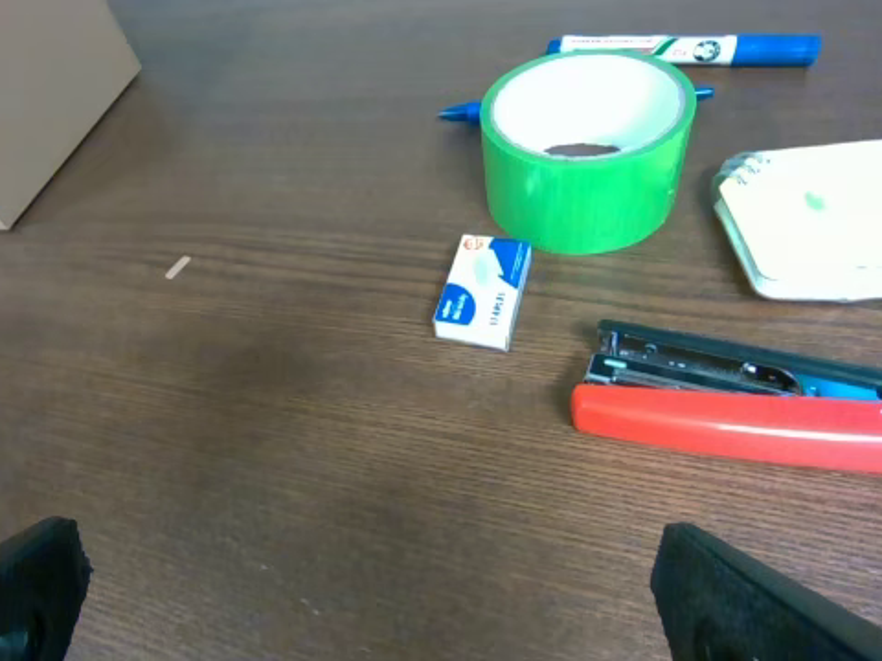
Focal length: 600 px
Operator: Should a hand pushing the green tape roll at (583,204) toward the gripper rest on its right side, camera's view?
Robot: yes
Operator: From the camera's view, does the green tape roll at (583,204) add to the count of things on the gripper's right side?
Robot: yes
